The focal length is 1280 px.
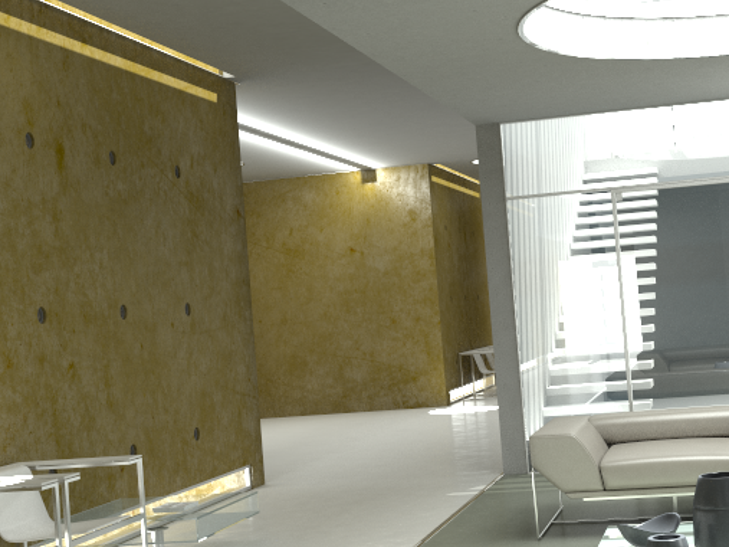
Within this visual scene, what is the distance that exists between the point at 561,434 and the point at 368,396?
1066 cm

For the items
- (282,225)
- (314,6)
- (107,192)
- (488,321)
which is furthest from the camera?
(488,321)

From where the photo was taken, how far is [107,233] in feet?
27.2

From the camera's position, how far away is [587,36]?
23.9 feet

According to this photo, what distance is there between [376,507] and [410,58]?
3226 mm

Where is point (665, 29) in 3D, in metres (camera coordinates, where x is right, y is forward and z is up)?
(1.80, 7.51, 1.46)

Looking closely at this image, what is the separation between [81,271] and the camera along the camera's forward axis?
7927 millimetres

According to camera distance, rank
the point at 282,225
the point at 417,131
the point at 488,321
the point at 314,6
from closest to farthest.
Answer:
the point at 314,6 < the point at 417,131 < the point at 282,225 < the point at 488,321

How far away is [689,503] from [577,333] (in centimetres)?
220

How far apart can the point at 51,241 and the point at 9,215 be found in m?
0.44

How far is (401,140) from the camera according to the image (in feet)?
48.7

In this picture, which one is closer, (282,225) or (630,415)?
(630,415)

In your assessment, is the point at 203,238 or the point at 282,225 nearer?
the point at 203,238

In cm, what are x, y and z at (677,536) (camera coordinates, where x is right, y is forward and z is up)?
(127, 508, -106)

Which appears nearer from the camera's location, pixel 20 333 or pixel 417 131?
pixel 20 333

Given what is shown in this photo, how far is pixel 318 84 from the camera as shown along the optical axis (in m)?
11.0

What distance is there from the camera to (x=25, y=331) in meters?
7.27

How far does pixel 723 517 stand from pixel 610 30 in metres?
3.31

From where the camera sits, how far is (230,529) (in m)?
8.36

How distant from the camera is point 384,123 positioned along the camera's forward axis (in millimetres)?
13414

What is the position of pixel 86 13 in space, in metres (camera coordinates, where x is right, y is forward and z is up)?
(-1.75, 8.27, 1.65)

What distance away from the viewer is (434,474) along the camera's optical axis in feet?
33.3

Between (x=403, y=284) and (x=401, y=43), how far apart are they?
1076 cm
